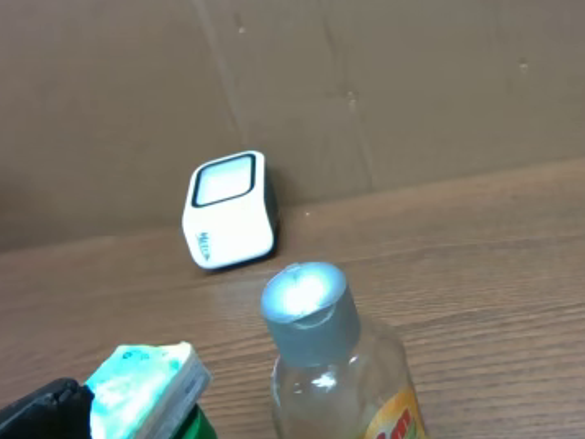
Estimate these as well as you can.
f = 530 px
[request] Let me know the depth of the spot at pixel 476,66.
(A) 3.5 inches
(B) 21.3 inches
(C) 11.6 inches
(D) 6.4 inches
[reply] (B)
[request] Let me know the depth of the spot at pixel 485,213.
(A) 20.2 inches
(B) 43.6 inches
[reply] (A)
[request] Let me know the depth of the spot at pixel 174,302.
(A) 32.2 inches
(B) 22.1 inches
[reply] (B)
[request] Let me know the depth of the spot at pixel 498,256.
(A) 11.1 inches
(B) 17.3 inches
(C) 27.0 inches
(D) 42.3 inches
[reply] (B)
[request] Let me know the depth of the spot at pixel 226,379.
(A) 16.5 inches
(B) 11.6 inches
(C) 23.6 inches
[reply] (A)
